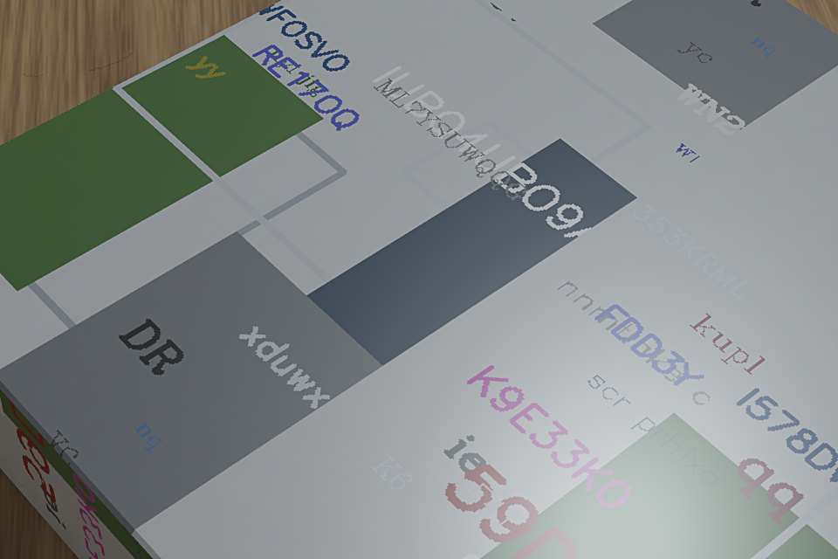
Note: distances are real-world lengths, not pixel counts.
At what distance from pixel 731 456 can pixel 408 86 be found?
110 millimetres

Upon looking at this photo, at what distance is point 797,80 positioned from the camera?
1.231 ft

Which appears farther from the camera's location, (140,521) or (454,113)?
(454,113)

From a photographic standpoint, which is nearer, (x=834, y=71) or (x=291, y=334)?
(x=291, y=334)

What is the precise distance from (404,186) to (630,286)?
0.165 feet

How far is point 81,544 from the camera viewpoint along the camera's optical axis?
1.060 ft

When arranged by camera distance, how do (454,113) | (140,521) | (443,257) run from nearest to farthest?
(140,521), (443,257), (454,113)

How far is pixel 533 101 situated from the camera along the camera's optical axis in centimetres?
36.8

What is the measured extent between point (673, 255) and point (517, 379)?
0.045 meters

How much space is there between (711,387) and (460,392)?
0.046 m

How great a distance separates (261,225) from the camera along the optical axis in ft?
1.119

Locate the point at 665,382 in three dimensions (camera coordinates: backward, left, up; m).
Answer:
(-0.319, -0.045, -0.019)

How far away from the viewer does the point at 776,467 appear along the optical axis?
0.307 m

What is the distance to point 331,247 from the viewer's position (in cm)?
33.8

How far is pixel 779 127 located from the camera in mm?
365

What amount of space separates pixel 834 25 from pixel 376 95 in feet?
0.457

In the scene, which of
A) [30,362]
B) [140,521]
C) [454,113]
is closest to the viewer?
[140,521]

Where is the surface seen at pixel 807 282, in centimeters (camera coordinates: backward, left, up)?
(-33.7, -7.5, -0.1)

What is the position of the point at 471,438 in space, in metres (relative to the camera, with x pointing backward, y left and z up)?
(-0.309, -0.009, -0.028)

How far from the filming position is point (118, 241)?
337 millimetres

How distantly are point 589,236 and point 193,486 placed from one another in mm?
95

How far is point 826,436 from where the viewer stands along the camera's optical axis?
1.025ft
